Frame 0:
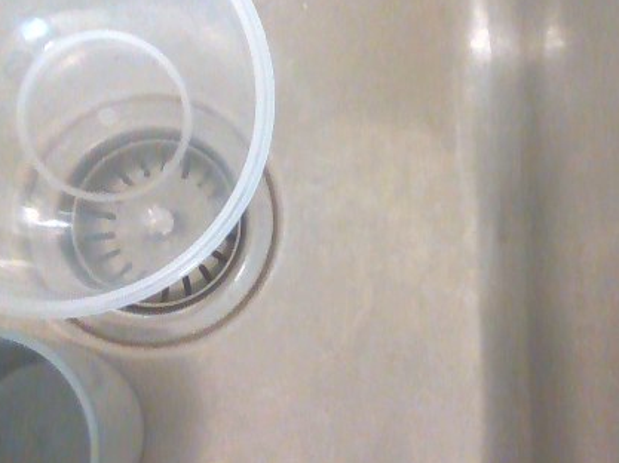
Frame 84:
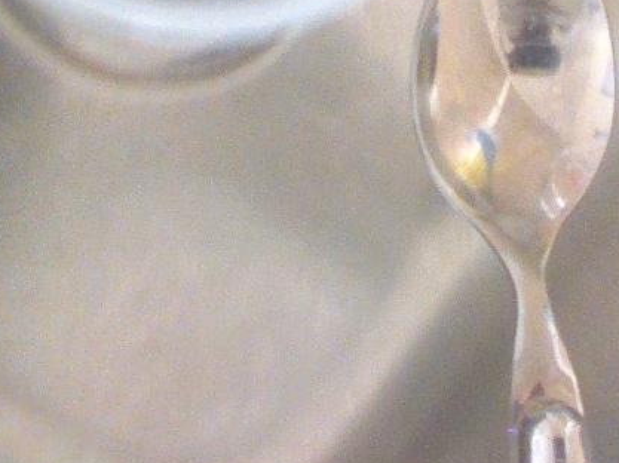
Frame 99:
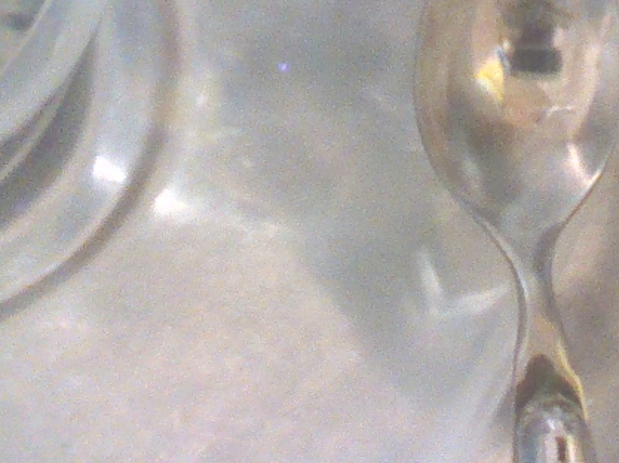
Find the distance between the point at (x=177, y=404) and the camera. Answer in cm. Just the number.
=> 21.2
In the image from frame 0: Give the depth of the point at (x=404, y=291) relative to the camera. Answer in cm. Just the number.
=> 41.7
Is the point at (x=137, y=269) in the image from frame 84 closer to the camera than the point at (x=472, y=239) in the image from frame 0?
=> Yes
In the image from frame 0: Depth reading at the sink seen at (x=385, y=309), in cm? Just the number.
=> 41.7
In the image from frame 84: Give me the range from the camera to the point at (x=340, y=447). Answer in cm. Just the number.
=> 31.7
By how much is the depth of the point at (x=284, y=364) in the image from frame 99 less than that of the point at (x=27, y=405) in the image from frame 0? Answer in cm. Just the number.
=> 20.4
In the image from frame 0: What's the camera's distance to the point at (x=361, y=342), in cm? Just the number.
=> 41.6
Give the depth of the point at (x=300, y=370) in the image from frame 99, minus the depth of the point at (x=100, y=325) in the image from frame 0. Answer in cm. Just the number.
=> -21.3
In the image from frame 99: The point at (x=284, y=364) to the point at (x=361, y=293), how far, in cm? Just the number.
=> 2.5
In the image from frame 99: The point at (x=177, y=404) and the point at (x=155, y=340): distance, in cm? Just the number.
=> 1.6
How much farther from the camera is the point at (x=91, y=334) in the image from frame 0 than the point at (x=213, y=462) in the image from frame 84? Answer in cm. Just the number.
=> 10.7
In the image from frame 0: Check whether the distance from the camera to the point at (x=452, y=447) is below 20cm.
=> No
